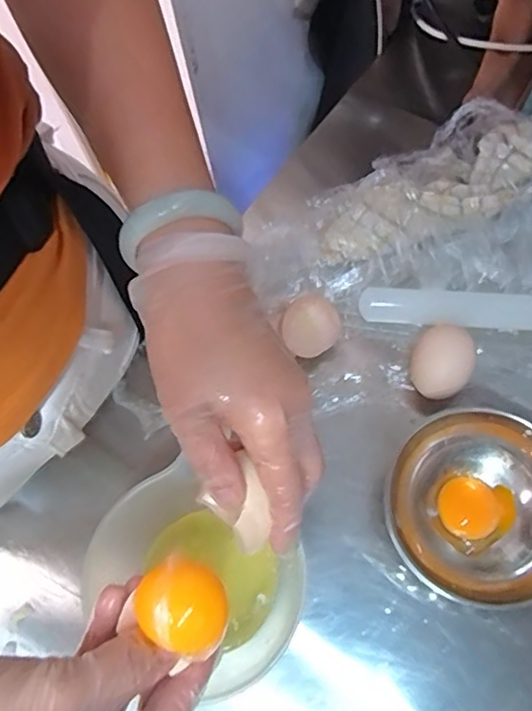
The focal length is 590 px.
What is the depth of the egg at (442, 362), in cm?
42.0
